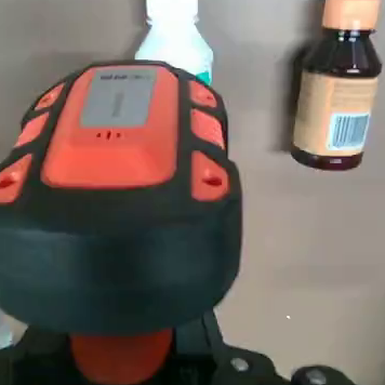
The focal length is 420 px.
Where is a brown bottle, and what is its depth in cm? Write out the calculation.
Position in the image: (337, 85)
Endpoints: (302, 76), (375, 86)
Size in pixels = √((375 - 302)² + (86 - 76)²) = 74 px
Physical size ≈ 4.0 cm
Depth = focal length × physical size / size in pixels = 420 × 4.0 / 74 = 22.7 cm
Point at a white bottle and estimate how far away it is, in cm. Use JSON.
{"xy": [174, 30], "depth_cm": 22.7}
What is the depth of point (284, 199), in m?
0.315
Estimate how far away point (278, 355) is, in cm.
39.5
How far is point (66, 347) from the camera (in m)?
0.116
